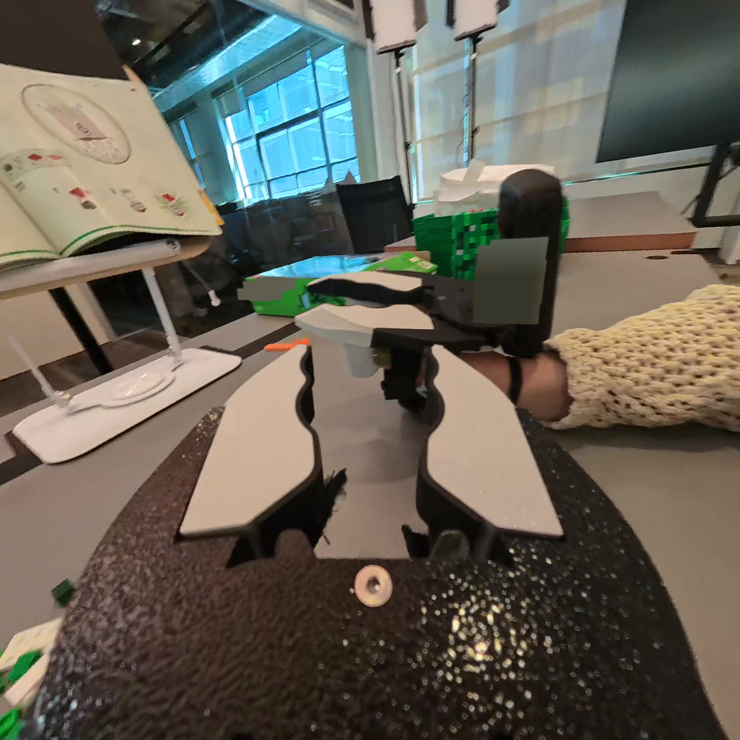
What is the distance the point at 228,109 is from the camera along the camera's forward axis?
4.549 m

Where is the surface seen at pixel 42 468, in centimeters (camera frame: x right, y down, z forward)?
(-31.2, 9.4, 29.6)

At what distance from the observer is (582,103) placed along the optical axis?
297.7cm

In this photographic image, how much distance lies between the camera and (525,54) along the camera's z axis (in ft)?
10.029

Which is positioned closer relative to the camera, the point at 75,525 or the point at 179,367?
the point at 75,525

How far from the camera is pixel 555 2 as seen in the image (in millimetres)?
2793

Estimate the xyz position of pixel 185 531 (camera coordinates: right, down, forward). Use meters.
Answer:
(-0.036, 0.032, 0.060)

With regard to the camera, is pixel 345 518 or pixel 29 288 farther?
pixel 29 288

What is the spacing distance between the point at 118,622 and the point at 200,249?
0.463m

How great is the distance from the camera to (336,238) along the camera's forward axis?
4010 mm

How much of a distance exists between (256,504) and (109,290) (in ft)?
13.415

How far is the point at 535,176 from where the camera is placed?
17.2 centimetres

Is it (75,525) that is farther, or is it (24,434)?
(24,434)

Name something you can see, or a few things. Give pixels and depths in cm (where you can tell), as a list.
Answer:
- green set box (289, 296)
- grey table (641, 500): 18.8 cm
- built green block model (472, 240)
- cream knit sleeve (641, 360): 20.9 cm

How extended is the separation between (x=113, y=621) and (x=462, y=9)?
2418 mm

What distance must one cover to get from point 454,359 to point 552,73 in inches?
173.85

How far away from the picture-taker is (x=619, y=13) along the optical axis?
103.04 inches

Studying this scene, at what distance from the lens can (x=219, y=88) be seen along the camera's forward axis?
4416mm
